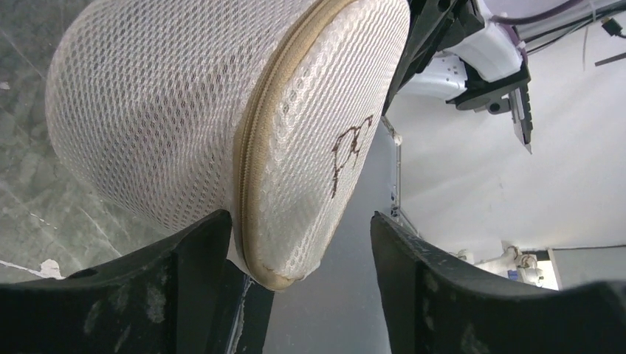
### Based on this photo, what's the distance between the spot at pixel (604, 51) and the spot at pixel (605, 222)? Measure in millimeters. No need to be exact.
1403 millimetres

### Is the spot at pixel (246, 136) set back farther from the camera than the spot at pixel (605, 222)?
no

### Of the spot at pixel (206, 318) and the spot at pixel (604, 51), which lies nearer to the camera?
the spot at pixel (206, 318)

